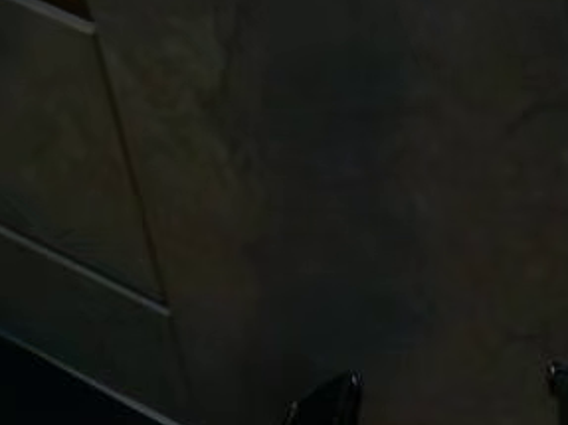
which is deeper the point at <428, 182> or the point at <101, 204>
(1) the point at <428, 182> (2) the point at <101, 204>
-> (2)
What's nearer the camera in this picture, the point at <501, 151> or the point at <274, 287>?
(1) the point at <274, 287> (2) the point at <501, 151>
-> (2)
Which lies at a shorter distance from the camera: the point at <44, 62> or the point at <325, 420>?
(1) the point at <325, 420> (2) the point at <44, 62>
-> (1)
